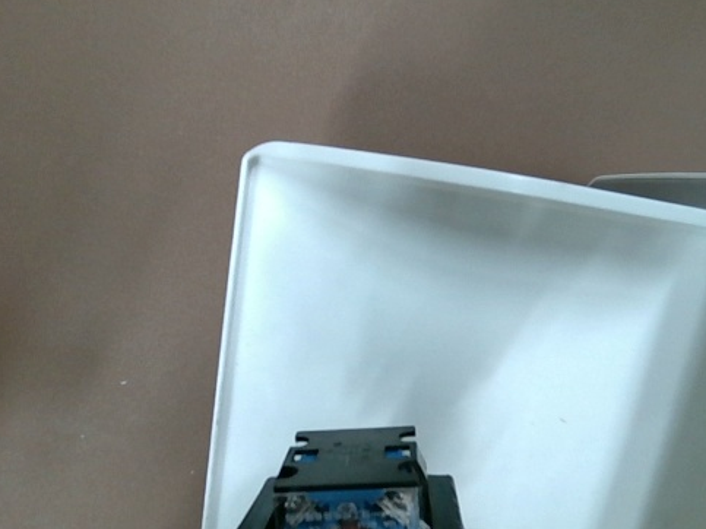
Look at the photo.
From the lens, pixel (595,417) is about 18.5 cm away.
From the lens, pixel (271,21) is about 26.6 cm away.
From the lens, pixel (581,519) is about 19.1 cm away.
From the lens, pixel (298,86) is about 27.1 cm away.
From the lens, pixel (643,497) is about 18.0 cm away.
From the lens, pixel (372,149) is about 27.7 cm away.
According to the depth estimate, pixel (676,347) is 17.1 cm from the camera.
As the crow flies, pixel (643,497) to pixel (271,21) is 24.8 cm.
